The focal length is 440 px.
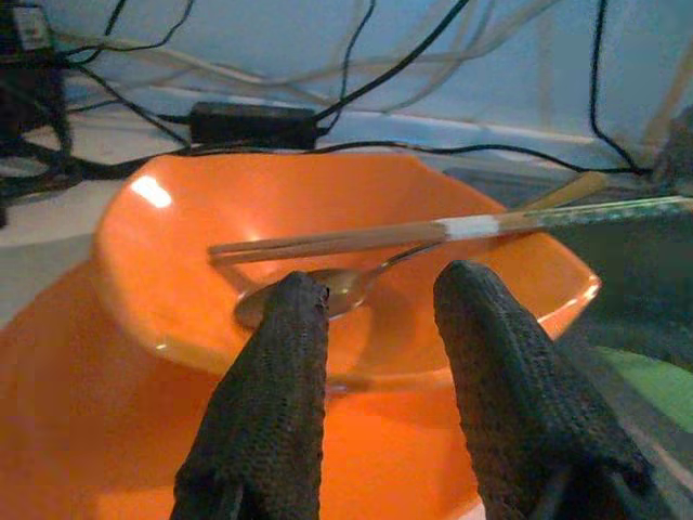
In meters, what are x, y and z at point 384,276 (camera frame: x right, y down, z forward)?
(0.017, 0.008, 0.229)

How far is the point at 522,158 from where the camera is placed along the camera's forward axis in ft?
1.685

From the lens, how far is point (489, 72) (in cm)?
47.2

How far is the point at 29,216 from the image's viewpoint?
0.295 metres

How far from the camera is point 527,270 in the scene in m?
0.186

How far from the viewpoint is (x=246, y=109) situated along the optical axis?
457 millimetres

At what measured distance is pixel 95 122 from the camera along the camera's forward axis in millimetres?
450

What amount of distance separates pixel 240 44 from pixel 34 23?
188 mm

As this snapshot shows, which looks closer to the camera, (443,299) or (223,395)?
(223,395)

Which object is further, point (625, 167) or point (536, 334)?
point (625, 167)

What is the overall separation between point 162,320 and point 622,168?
551 millimetres

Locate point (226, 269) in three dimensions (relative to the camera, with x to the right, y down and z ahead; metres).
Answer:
(-0.063, 0.004, 0.216)

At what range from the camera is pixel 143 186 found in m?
0.202

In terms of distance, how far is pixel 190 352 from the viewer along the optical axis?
124 mm

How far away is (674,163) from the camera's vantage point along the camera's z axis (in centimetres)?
45.4

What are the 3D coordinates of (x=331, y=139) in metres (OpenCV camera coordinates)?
(-0.024, -0.136, 0.488)

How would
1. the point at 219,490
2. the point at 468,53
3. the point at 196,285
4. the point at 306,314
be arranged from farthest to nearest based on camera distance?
the point at 468,53, the point at 196,285, the point at 306,314, the point at 219,490

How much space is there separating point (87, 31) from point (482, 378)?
53.9 cm

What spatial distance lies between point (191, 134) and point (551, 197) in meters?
0.357

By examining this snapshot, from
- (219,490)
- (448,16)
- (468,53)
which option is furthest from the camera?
(468,53)

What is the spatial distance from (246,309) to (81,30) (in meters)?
0.427

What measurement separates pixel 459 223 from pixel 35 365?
0.188 metres
